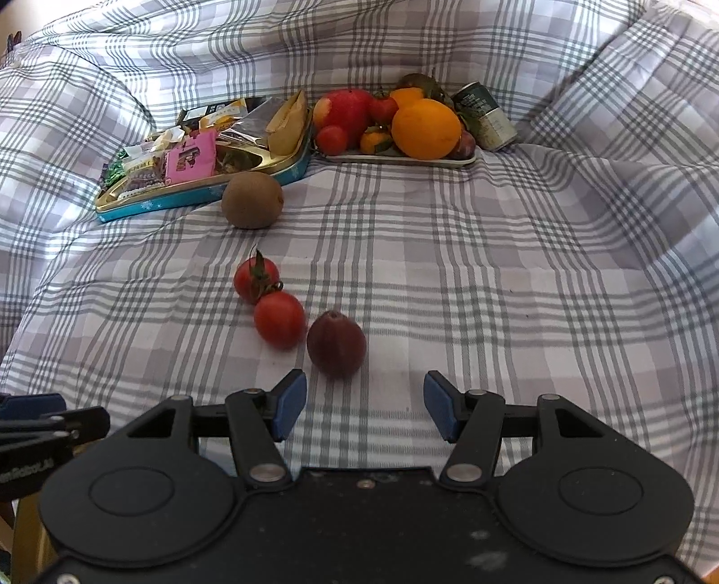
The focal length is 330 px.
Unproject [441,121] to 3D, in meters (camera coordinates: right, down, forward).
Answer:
(0.071, -0.174, 0.295)

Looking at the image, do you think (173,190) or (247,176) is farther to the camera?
(173,190)

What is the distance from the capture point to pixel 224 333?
0.227 metres

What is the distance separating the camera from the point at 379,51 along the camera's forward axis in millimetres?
364

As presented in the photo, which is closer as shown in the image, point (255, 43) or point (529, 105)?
point (255, 43)

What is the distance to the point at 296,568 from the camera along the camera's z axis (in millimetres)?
35

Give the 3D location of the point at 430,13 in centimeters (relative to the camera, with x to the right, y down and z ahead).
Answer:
(7.7, -35.5, 30.4)

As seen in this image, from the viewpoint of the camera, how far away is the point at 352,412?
0.190 meters

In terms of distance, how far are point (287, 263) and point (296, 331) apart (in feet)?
0.231

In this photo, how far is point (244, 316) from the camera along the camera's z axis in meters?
0.236

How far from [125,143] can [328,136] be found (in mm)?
364

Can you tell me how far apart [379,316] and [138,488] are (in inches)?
7.64

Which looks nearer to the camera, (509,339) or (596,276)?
(509,339)

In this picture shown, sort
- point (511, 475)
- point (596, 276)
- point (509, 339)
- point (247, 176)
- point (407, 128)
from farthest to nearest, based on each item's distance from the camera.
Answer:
1. point (407, 128)
2. point (247, 176)
3. point (596, 276)
4. point (509, 339)
5. point (511, 475)

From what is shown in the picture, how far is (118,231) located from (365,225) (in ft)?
0.971

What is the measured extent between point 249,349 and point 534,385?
19.0cm

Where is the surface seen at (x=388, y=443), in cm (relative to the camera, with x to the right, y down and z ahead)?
(1.1, 8.2, 17.7)

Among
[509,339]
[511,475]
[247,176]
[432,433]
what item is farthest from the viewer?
[247,176]

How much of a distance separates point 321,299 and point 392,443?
0.373ft

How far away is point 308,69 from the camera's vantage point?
40.3 centimetres

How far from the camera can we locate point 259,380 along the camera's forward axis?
8.00 inches

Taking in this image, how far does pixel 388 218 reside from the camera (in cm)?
29.4

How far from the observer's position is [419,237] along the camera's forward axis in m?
0.277
